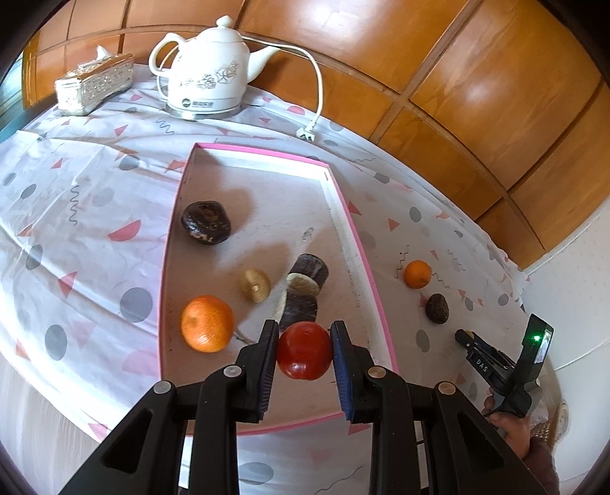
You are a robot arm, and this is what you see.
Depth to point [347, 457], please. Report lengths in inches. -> 6.0
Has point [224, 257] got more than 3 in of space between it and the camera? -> yes
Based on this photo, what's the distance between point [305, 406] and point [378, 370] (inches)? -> 4.8
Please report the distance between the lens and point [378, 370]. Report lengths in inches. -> 2.9
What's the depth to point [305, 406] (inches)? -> 6.5
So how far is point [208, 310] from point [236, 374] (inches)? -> 3.3
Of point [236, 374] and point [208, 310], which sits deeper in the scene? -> point [208, 310]
